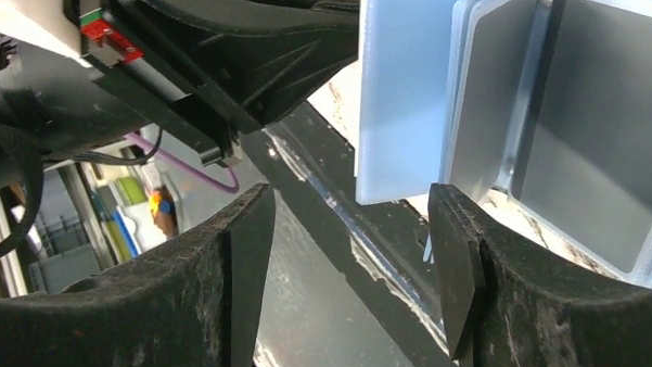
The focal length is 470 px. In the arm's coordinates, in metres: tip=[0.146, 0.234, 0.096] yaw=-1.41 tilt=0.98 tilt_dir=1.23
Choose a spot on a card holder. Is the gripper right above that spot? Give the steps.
Card holder: at (567, 86)
Where the gripper would land: (418, 162)
Gap right in the picture ≈ 0.020 m
Gap up in the picture ≈ 0.022 m
Picture right, in the arm's axes = (cos(yaw), sin(yaw)) = (cos(-1.41), sin(-1.41)) = (0.160, -0.987)
Picture up, in the arm's axes = (-sin(yaw), cos(yaw)) = (0.987, 0.160)
Move = gap right × picture right + gap up × picture up = 0.020 × (0.160, -0.987) + 0.022 × (0.987, 0.160) = (0.025, -0.016) m
Target = tip + move = (0.146, 0.234) + (0.025, -0.016) = (0.171, 0.218) m
Length of the move = √(0.025² + (-0.016)²) = 0.030 m
Lined up (within 0.02 m)? 0.030 ≥ 0.02, so no
